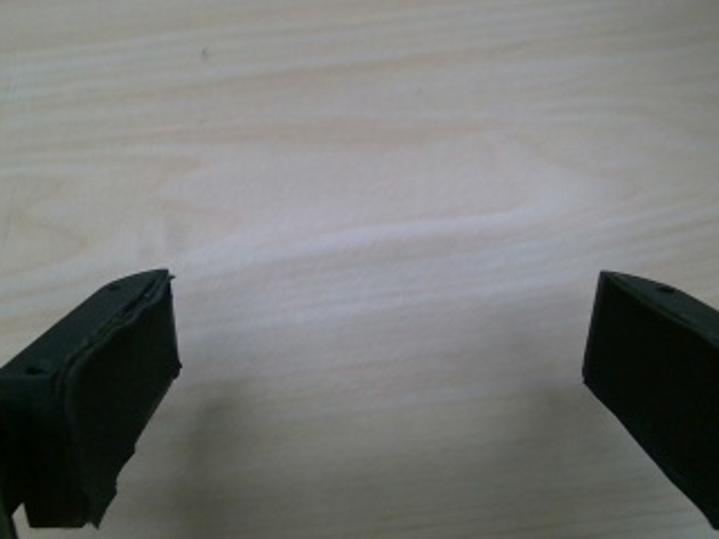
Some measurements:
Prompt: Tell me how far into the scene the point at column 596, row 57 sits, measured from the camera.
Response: About 154 millimetres from the camera.

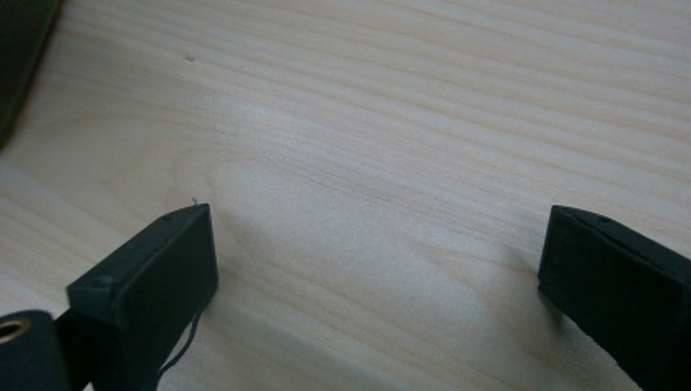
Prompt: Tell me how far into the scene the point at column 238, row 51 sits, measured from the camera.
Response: About 141 millimetres from the camera.

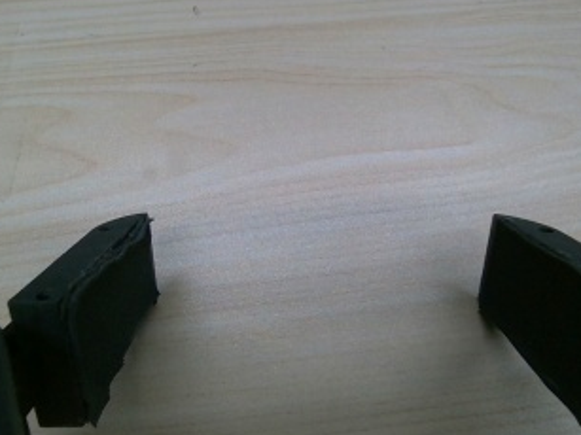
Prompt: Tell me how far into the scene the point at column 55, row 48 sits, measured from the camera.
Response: About 146 millimetres from the camera.

